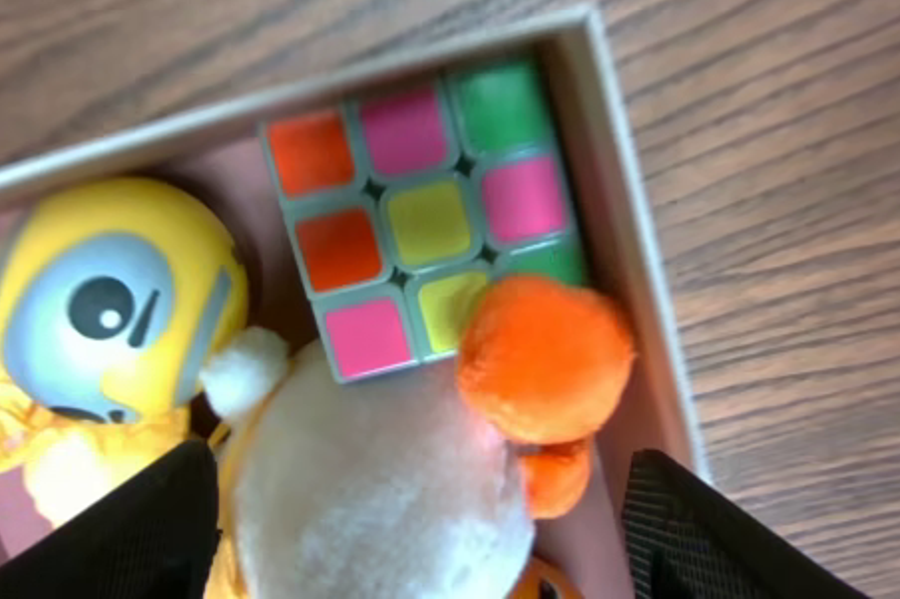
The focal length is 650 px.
Verify: TCP axis passes within 4 cm of the round toy near 114,277. Reply YES or NO.

NO.

how much further does the gripper need to advance to be level with the round toy near 114,277

4.5 cm.

